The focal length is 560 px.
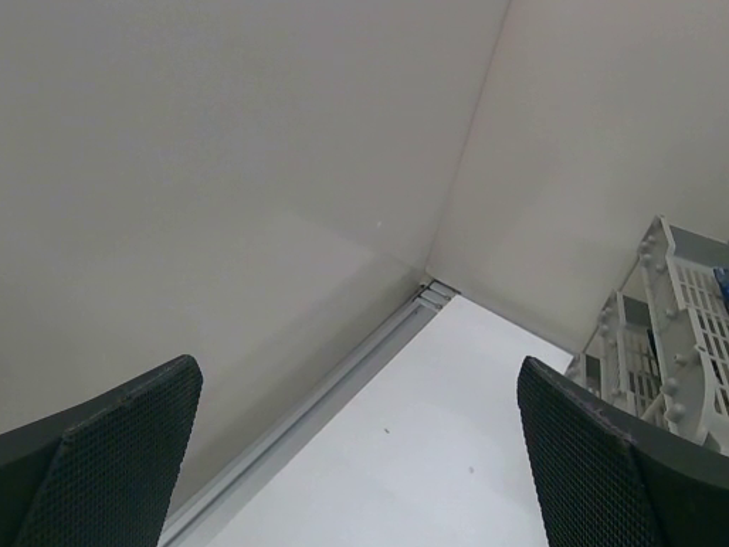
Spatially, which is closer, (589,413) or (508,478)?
(589,413)

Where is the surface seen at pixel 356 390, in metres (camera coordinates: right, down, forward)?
(-0.009, 0.140, 0.660)

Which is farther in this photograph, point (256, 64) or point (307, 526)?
point (307, 526)

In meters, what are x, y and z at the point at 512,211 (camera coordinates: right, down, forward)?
(0.205, -0.085, 0.771)

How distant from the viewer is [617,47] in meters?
0.620

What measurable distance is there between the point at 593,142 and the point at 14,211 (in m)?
0.615

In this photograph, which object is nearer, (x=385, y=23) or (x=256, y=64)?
(x=256, y=64)

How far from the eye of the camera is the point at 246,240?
0.446 m

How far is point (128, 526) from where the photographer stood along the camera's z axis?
0.345ft

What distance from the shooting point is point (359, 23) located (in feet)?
1.439

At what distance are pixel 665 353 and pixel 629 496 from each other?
425 mm

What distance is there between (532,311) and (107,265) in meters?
0.631

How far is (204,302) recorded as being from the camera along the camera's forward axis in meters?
0.437

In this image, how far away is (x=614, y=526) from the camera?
8.3 centimetres

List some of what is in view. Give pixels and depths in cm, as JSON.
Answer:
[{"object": "shelf", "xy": [684, 362], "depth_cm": 40.7}]

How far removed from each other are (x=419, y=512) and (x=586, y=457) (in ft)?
1.577

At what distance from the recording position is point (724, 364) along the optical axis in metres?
0.463

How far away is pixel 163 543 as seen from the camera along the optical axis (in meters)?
0.473
